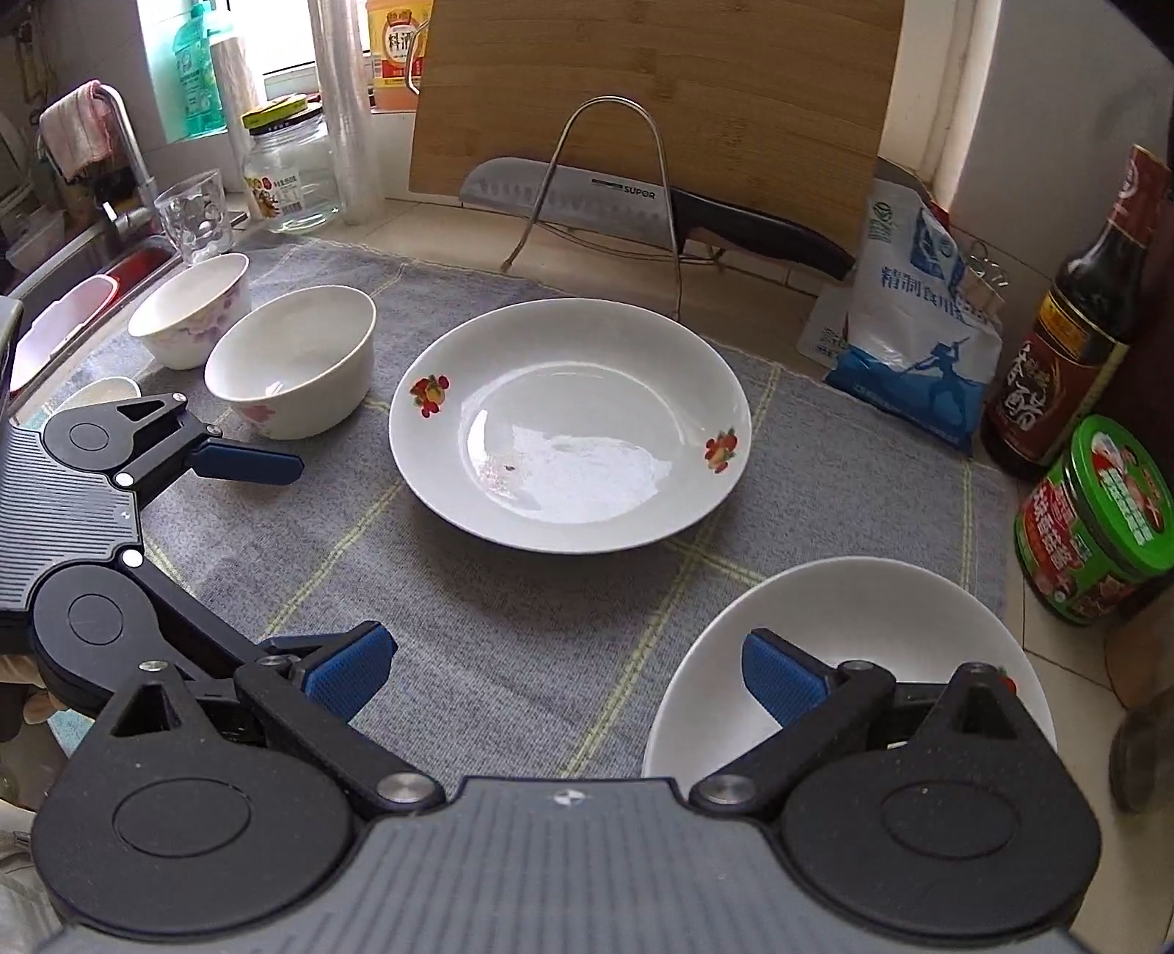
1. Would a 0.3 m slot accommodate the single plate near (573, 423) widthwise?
yes
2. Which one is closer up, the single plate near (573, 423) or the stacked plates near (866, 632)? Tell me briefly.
The stacked plates, I think.
